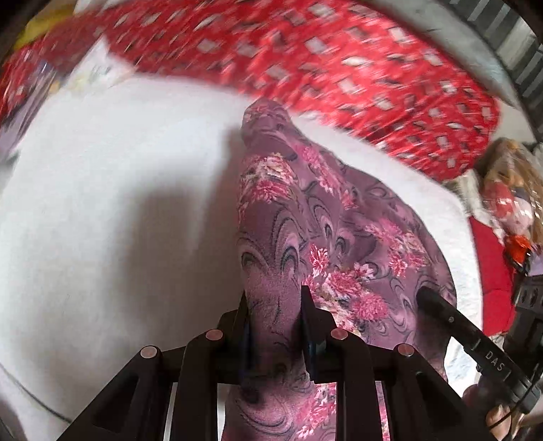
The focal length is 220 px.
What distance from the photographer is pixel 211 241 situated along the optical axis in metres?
0.21

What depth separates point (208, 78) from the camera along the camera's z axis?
39.5 centimetres

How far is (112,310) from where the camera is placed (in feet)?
0.48

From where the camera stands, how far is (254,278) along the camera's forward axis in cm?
9.9

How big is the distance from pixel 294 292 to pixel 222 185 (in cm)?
18.9

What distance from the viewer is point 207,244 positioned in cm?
20.9

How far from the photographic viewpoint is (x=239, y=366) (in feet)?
0.20

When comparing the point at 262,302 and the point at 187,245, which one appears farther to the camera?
the point at 187,245

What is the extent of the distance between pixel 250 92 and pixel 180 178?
0.29 metres

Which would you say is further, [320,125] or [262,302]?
[320,125]

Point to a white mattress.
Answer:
[112, 193]

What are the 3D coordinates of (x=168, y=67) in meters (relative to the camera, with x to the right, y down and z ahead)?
(-0.225, -0.342, 0.360)

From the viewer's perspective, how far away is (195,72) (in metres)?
0.38

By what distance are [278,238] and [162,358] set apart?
0.08m

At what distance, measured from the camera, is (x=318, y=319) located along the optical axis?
3.32 inches

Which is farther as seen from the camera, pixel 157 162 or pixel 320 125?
pixel 320 125

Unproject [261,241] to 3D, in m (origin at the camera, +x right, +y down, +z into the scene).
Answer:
(-0.005, 0.010, 0.108)
